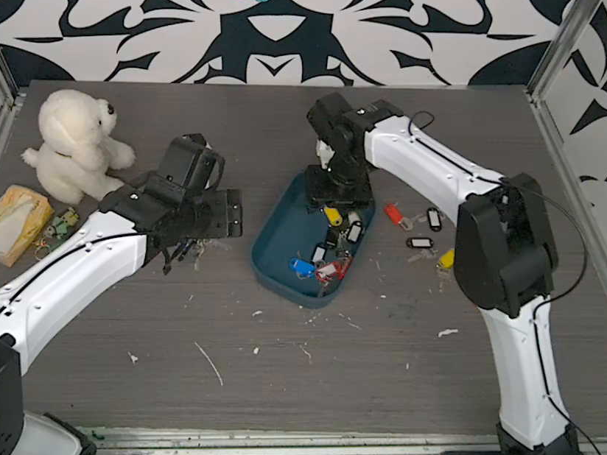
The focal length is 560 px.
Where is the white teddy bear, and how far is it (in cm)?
(76, 156), 92.3 cm
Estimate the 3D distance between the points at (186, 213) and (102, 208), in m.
0.123
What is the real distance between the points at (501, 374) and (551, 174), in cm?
59.4
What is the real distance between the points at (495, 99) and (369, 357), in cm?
66.7
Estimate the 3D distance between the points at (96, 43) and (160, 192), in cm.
61.7
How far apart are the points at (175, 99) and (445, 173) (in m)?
0.743
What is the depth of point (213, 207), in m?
0.769
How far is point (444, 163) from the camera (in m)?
0.636
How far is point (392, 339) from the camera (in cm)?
88.8
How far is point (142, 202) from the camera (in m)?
0.611
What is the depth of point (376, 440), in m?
0.808
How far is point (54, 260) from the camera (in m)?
0.513
